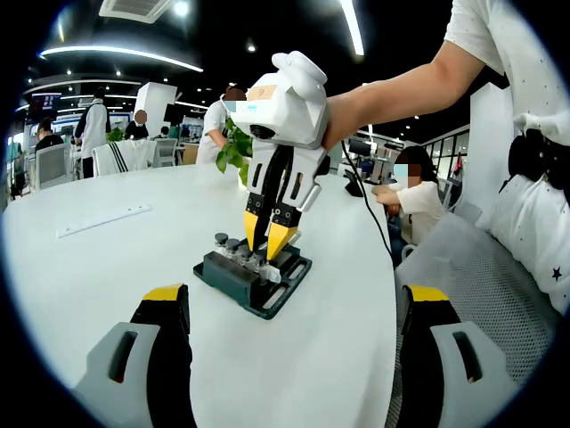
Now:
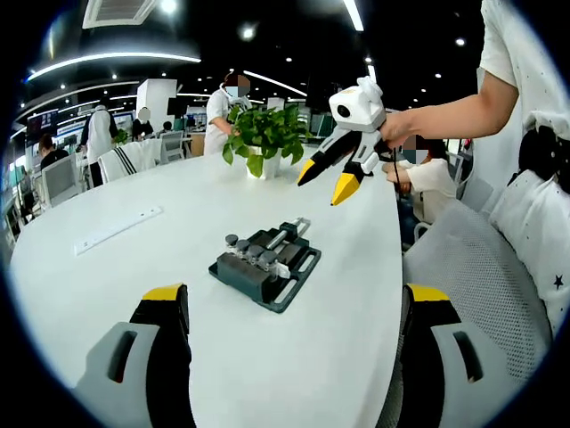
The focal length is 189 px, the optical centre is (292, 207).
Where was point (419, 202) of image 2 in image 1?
[407, 225]
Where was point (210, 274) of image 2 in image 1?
[195, 274]
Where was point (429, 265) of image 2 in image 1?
[422, 276]
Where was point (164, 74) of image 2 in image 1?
[165, 79]
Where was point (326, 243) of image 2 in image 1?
[316, 253]
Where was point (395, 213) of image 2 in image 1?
[385, 231]
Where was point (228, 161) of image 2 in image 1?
[221, 169]
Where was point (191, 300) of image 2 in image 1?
hidden
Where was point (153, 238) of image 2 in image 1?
[138, 233]
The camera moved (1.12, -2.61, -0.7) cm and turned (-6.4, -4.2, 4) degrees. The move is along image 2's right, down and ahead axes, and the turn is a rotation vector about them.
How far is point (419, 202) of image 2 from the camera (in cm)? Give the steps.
Match in image 1: (407, 225)
Lens distortion: too large to triangulate
Depth by eye ≈ 96.9 cm
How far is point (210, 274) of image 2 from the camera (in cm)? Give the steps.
Match in image 1: (195, 274)
Lens distortion: too large to triangulate
Depth by eye ≈ 26.7 cm
